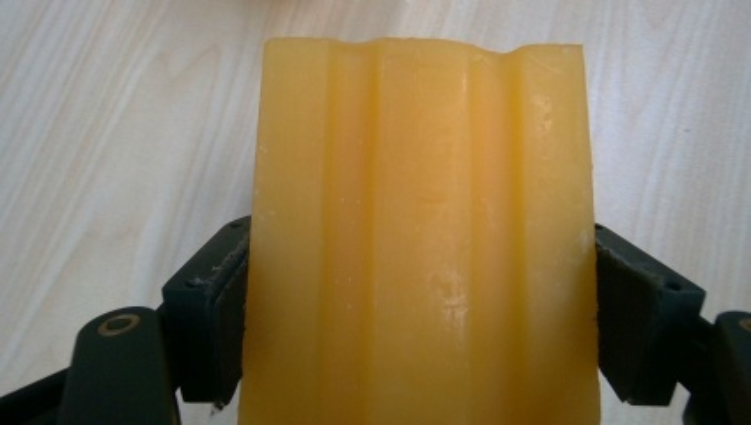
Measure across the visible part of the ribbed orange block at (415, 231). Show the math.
Actual size: about 6.8 cm
Endpoints: (252, 231), (592, 231)
Apparent size = 592 - 252 = 340 px
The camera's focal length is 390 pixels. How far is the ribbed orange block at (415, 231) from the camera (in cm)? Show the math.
Distance = focal length * actual size / apparent size = 390 * 6.8 / 340 = 7.8 cm
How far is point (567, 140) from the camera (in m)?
0.078
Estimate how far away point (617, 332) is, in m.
0.073
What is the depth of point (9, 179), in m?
0.156
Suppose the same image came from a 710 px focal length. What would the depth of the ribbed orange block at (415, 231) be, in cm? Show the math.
Distance = focal length * actual size / apparent size = 710 * 6.8 / 340 = 14.2 cm
